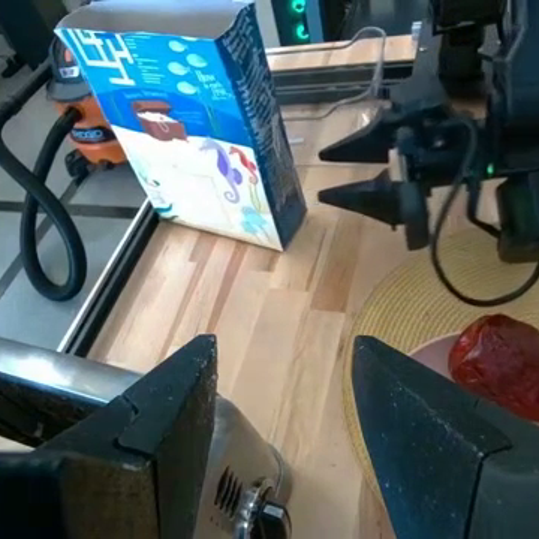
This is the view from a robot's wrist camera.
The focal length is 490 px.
Suppose the picture is rotated 180 degrees. Which side of the gripper would the red fruit near <505, 366> then be on, right or left?
left
To slide the blue cereal box near <172, 60> away from the centre of the photo, which side of it should you push on, left or right?
right
